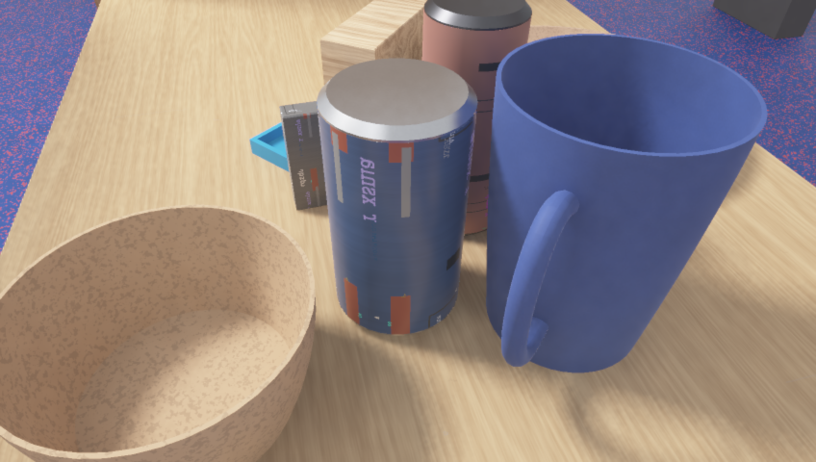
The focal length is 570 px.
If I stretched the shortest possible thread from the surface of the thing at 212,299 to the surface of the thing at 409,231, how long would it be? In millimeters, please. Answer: 19 mm
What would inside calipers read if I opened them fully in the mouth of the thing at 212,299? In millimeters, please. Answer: 121 mm
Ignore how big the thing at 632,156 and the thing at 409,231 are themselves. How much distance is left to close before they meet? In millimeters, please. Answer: 7 mm
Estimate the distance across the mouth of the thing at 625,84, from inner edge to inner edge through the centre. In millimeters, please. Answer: 95 mm
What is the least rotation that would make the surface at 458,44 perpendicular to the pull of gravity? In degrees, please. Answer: 90 deg
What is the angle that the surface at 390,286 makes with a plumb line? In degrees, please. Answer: 0 deg
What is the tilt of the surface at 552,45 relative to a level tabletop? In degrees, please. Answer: 88 deg
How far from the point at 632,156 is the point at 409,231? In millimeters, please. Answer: 95 mm
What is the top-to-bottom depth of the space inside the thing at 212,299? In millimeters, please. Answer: 58 mm
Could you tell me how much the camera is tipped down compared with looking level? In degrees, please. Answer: 41 deg
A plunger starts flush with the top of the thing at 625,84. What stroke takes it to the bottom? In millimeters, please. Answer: 126 mm
